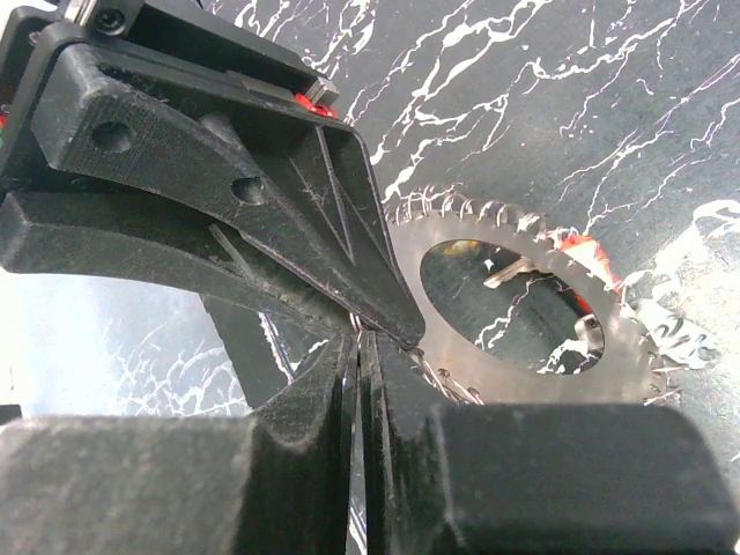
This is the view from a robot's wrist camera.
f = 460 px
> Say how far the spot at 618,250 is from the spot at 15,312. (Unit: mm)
802 millimeters
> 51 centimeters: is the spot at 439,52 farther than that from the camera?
no
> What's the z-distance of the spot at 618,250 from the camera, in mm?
257 millimeters
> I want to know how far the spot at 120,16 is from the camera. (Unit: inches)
3.7 inches
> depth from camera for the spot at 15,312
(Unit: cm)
68.0 centimeters
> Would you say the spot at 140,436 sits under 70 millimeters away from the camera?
yes
